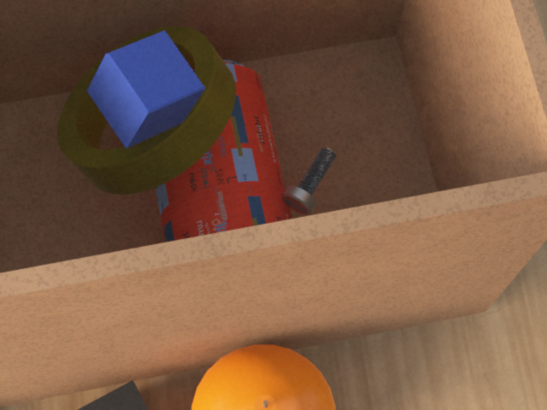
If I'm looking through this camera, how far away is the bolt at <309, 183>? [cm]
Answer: 65.1 centimetres.
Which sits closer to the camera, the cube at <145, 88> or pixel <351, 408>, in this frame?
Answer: The cube at <145, 88>.
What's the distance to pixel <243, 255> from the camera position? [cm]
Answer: 48.0 centimetres.
